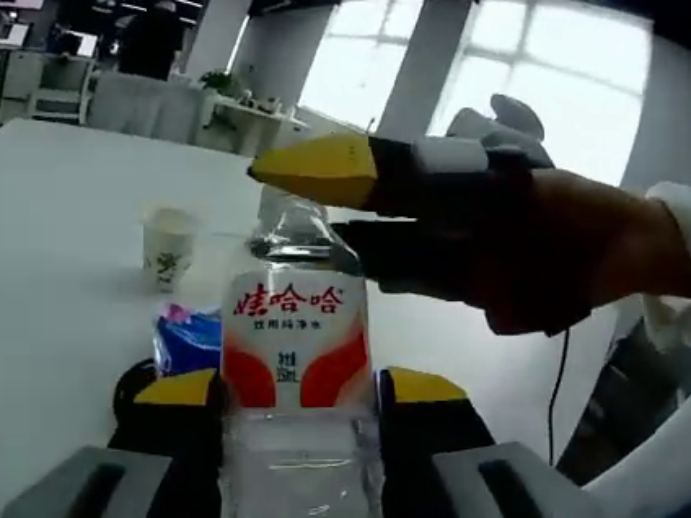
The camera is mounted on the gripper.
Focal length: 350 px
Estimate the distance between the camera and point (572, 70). Approx. 74.6 inches
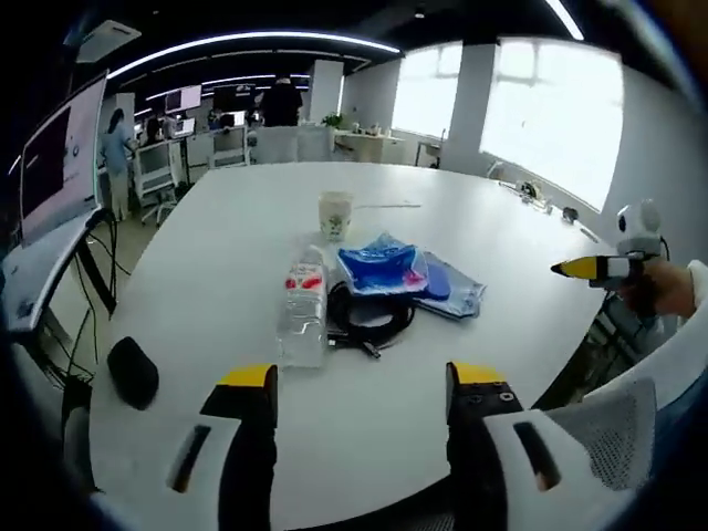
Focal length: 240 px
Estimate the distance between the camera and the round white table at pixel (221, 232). Approx. 16.8 inches
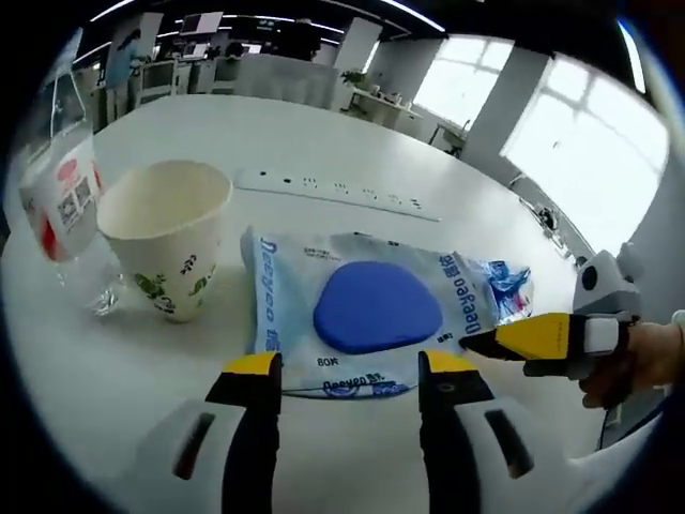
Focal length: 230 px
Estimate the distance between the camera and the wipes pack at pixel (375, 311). Approx. 6.3 inches
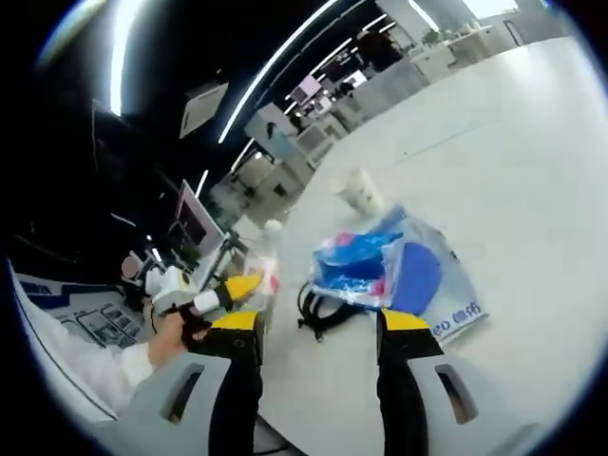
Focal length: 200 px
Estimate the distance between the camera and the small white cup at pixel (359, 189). Approx. 13.5 inches
